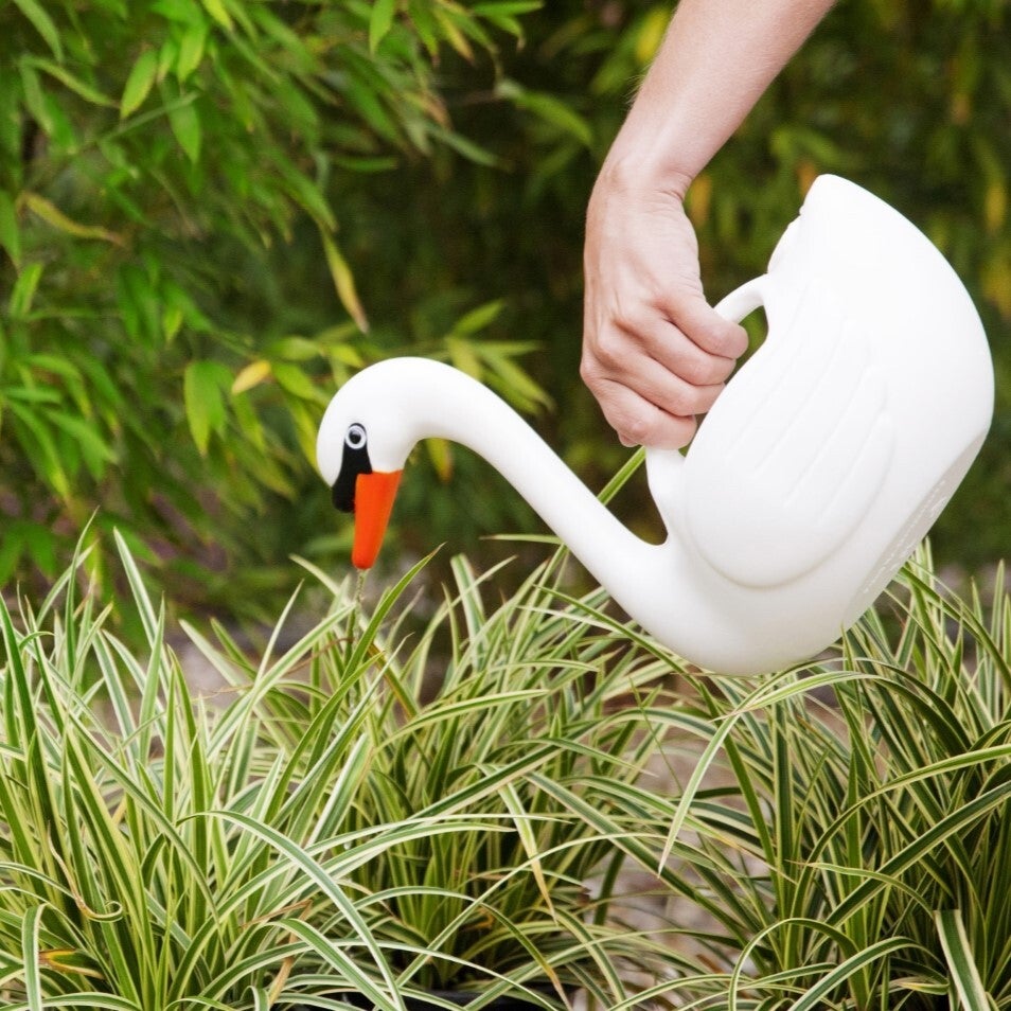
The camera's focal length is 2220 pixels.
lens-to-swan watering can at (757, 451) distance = 112.9 cm
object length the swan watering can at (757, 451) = 34.0 cm
